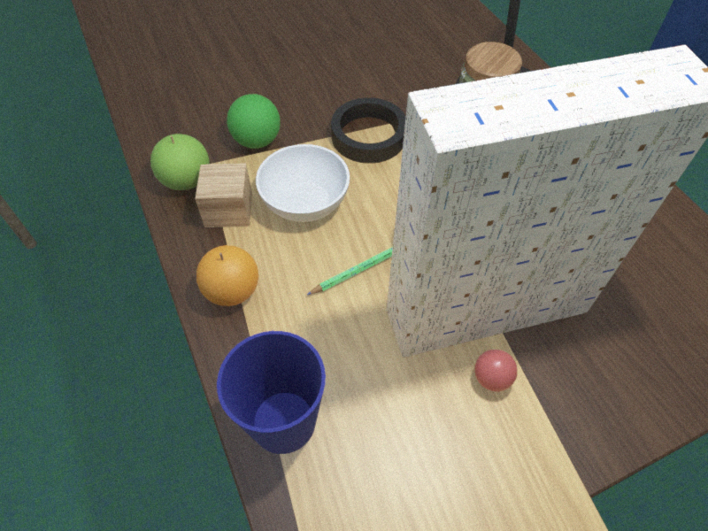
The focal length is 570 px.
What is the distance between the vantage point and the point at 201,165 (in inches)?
25.55

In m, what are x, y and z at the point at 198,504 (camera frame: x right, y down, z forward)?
(-0.315, 0.484, 1.149)

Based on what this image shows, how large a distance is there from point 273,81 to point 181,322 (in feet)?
1.31

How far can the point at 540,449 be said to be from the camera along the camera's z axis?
0.52 meters

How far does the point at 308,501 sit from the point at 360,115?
0.50 m

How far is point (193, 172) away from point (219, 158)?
76 millimetres

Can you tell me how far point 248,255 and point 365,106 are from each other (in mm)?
295

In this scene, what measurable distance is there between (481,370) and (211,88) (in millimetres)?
552

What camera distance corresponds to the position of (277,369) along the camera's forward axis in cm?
51.4

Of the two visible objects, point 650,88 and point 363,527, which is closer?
point 650,88

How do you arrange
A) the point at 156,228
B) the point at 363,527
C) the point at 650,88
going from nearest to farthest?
the point at 650,88 < the point at 363,527 < the point at 156,228

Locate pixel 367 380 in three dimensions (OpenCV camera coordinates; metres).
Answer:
(0.013, 0.113, 0.557)

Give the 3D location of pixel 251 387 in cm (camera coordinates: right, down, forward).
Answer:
(-9.2, 11.0, 51.0)

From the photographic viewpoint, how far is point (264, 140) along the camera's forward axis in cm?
70.6

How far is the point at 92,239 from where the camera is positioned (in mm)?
1528

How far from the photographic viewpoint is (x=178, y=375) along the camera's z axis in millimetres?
1307

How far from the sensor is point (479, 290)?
495mm

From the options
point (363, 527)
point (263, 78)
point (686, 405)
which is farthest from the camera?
point (263, 78)

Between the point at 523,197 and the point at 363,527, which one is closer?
the point at 523,197

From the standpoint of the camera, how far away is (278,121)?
71.1cm

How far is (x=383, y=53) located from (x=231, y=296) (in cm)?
48.4

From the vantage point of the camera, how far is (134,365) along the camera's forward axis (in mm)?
1320

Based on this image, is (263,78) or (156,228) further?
(263,78)
